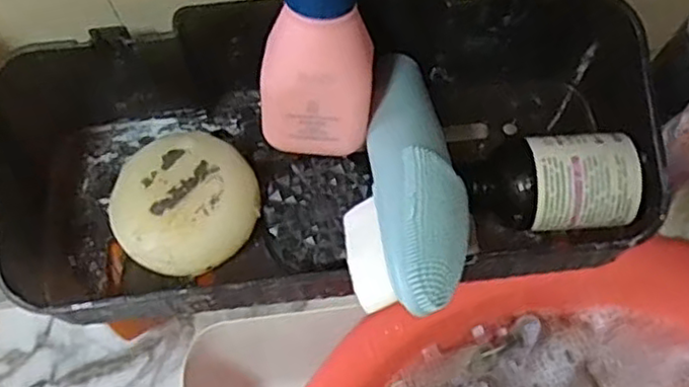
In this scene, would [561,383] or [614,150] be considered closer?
[614,150]

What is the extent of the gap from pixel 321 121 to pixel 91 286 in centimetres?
12.7

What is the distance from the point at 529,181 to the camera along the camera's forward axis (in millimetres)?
274

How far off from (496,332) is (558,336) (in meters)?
0.033

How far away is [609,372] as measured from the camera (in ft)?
1.204

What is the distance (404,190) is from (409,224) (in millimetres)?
14

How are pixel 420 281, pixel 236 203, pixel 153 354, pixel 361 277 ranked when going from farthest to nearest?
pixel 153 354
pixel 236 203
pixel 361 277
pixel 420 281

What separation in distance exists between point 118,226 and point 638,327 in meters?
0.281

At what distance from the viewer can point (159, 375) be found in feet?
1.147

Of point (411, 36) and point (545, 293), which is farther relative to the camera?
point (545, 293)

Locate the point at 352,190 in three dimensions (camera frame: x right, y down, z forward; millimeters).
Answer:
(3, -1, 288)

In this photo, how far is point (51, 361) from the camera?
1.164ft

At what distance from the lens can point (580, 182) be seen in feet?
0.897

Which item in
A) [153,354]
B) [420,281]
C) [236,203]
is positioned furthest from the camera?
[153,354]

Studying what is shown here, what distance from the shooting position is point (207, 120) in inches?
13.15

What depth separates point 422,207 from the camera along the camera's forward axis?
0.787ft

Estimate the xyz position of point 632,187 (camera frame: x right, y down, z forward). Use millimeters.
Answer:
(115, -2, 274)

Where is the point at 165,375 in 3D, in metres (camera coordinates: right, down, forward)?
(-0.091, 0.093, 0.349)

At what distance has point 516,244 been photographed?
1.003 ft

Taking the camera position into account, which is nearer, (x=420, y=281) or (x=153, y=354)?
(x=420, y=281)

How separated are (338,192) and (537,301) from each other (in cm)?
15.5

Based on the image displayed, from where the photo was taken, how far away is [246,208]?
291 mm
